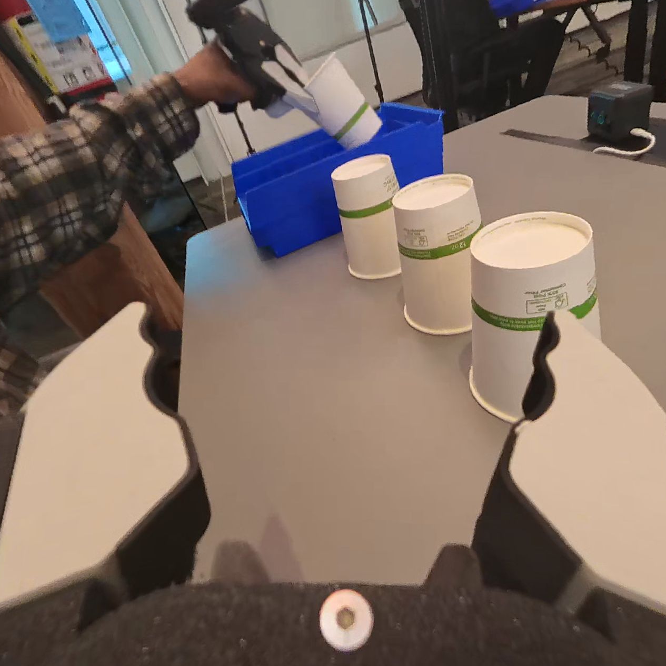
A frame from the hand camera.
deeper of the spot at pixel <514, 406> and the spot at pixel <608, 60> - The spot at pixel <608, 60>.
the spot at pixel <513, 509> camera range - 6.7 centimeters.
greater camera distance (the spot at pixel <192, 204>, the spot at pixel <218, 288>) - The spot at pixel <192, 204>.
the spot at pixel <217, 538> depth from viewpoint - 27.5 centimeters.
